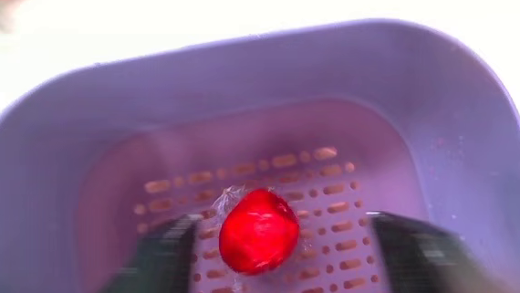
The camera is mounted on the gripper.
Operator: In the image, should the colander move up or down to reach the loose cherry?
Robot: Down
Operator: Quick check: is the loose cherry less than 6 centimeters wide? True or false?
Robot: True
